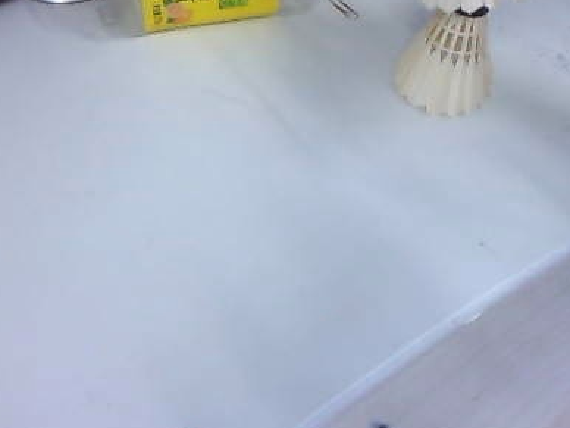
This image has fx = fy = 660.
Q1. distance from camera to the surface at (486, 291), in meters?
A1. About 0.318 meters

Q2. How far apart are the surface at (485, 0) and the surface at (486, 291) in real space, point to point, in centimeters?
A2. About 15.1 centimeters

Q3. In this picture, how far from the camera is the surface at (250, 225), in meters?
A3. About 0.334 meters

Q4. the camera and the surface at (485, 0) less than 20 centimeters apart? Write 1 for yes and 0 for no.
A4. 0

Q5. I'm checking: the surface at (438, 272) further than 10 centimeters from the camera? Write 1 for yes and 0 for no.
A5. 1

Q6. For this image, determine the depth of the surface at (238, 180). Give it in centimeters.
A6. About 35.1 centimeters

